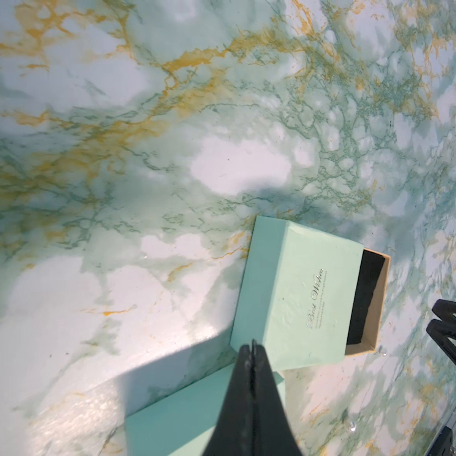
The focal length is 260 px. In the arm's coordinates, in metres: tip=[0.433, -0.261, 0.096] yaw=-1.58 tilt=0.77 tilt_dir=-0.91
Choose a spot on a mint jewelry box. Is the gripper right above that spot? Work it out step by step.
Mint jewelry box: at (314, 281)
Where the gripper would land: (166, 303)
Gap right in the image ≈ 0.096 m
Gap up in the image ≈ 0.006 m
Image right, in the arm's axes = (cos(yaw), sin(yaw)) = (cos(-1.58), sin(-1.58)) = (-0.009, -1.000)
Image up, in the arm's axes = (-sin(yaw), cos(yaw)) = (1.000, -0.009)
Move = gap right · image right + gap up · image up = 0.096 · (-0.009, -1.000) + 0.006 · (1.000, -0.009) = (0.005, -0.096) m
Target = tip + move = (0.433, -0.261) + (0.005, -0.096) = (0.438, -0.357) m
Length of the move = √(0.005² + (-0.096)²) = 0.096 m
Lined up (within 0.02 m)? 0.096 ≥ 0.02, so no
